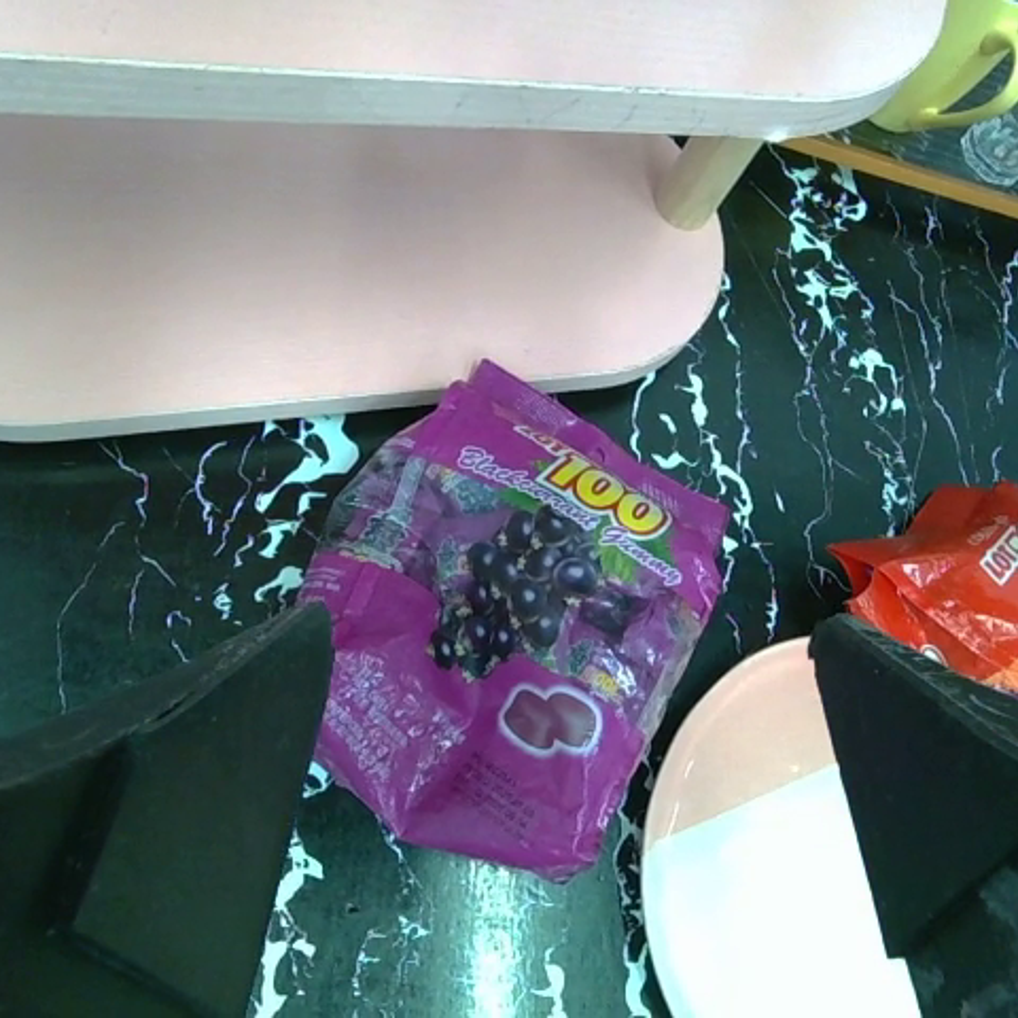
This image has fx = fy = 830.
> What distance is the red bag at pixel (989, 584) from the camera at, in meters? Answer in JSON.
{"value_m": 0.355}
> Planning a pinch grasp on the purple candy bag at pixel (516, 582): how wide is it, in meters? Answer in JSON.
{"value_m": 0.135}
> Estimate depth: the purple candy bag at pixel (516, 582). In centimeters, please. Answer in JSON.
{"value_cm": 29.3}
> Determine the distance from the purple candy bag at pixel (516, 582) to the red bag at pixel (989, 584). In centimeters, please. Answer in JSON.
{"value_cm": 20.8}
